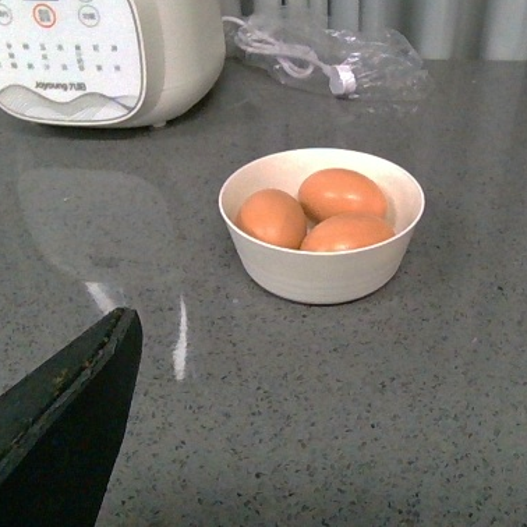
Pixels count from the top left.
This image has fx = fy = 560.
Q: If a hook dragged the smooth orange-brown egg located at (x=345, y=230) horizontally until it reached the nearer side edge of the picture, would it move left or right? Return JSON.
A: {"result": "right"}
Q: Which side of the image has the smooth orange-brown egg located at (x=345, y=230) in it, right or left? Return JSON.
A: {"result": "right"}
